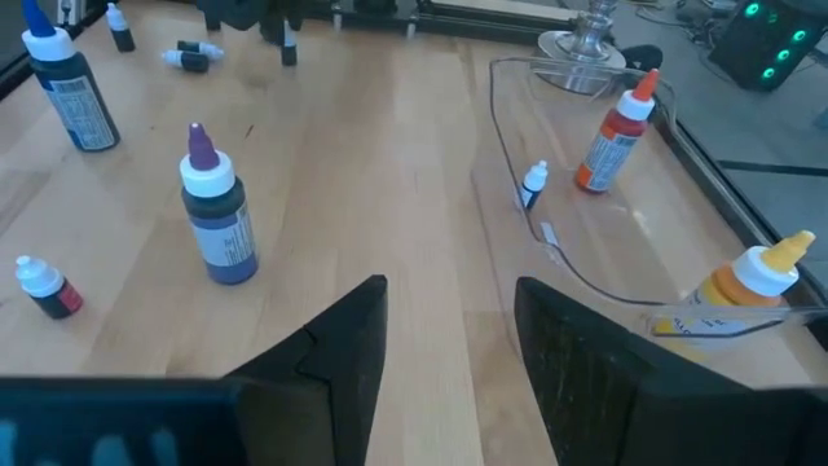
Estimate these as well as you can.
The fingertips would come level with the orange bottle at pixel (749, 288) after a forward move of 11.7 cm.
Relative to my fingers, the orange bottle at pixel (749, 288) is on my right.
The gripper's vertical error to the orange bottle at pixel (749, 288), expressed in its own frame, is 5.8 cm down.
